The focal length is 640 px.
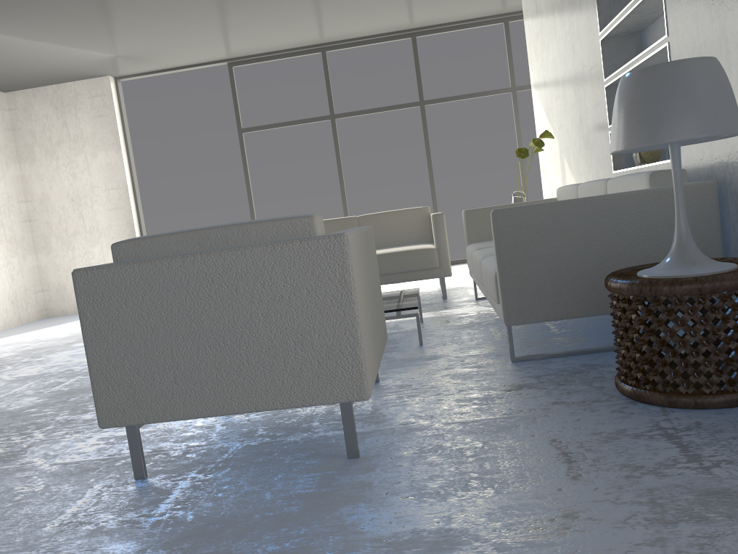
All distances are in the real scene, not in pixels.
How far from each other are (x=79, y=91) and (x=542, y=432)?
6769mm

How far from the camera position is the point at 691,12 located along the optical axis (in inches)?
93.9

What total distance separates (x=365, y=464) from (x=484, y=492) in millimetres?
364

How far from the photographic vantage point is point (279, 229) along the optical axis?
1707 millimetres

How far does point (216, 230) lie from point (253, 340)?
31 cm

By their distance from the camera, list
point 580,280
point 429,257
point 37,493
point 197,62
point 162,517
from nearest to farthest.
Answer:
1. point 162,517
2. point 37,493
3. point 580,280
4. point 429,257
5. point 197,62

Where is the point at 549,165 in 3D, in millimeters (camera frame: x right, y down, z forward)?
(1498, -920, 5335)

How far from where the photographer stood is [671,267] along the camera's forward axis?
1.83m

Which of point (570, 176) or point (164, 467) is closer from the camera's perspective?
point (164, 467)

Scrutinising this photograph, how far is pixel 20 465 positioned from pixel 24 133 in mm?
6047

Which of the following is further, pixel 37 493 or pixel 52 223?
pixel 52 223

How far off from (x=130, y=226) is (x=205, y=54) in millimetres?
2007

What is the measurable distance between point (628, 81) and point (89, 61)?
587 centimetres

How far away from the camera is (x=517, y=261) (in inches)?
93.6

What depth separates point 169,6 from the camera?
5.12 m

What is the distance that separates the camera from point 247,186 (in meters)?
7.04

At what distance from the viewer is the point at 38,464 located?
202 cm

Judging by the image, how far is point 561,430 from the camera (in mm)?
1698

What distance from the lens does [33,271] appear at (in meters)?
7.09

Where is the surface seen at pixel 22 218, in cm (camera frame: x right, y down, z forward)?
(-378, -63, 703)

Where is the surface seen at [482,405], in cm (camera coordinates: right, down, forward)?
(35, 40, 200)

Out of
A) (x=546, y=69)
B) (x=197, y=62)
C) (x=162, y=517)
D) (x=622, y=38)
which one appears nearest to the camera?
(x=162, y=517)

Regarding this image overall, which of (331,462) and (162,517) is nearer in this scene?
(162,517)
